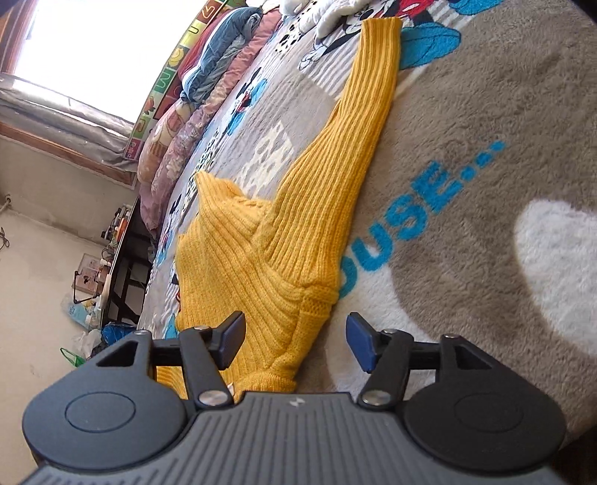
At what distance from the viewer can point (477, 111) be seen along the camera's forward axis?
0.13m

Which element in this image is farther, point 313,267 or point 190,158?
point 190,158

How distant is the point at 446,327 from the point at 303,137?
268 millimetres

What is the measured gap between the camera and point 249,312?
0.22 metres

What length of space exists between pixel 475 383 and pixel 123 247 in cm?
199.7

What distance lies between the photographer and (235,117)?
68.7 centimetres

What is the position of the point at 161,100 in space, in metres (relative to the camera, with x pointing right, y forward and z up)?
(-0.846, 1.414, 0.957)

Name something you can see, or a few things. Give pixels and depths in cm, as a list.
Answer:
- yellow sweater (283, 239): 21.8 cm

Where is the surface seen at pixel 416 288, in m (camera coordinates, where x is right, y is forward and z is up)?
(0.066, 0.139, -0.020)

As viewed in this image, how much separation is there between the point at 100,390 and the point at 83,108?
2041mm

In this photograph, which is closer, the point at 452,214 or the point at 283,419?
the point at 283,419

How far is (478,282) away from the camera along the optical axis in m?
0.11

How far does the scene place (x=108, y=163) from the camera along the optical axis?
1.54m

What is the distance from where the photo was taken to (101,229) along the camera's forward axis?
2004 mm

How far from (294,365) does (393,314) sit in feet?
0.26

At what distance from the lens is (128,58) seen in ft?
3.88

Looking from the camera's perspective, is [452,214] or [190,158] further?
[190,158]

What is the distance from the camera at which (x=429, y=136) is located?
0.516 feet
